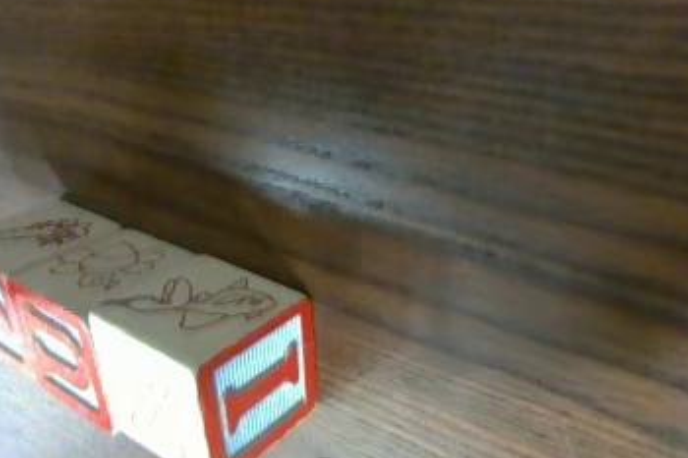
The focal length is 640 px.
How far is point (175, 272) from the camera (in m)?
0.136
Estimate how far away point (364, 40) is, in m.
0.098
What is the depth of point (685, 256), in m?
0.082
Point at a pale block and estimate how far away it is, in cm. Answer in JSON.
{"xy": [203, 339], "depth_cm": 11.3}
